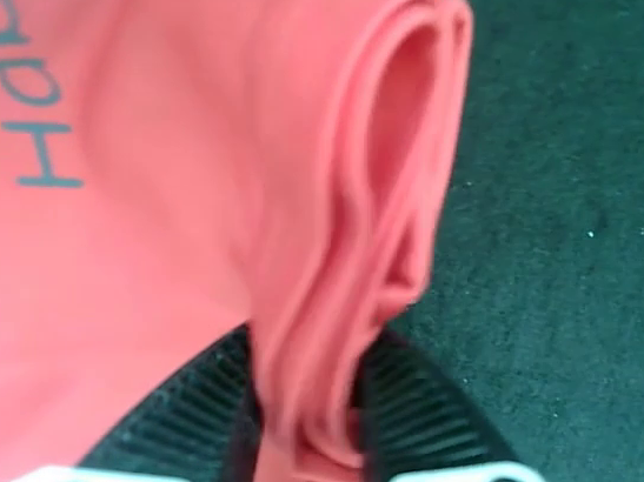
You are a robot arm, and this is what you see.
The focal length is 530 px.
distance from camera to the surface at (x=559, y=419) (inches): 6.9
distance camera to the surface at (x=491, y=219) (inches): 6.1
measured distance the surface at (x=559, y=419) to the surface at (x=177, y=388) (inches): 5.2
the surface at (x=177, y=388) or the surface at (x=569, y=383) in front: surface at (x=177, y=388)
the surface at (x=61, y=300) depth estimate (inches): 6.2
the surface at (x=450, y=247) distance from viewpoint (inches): 6.2
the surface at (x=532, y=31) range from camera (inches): 5.4
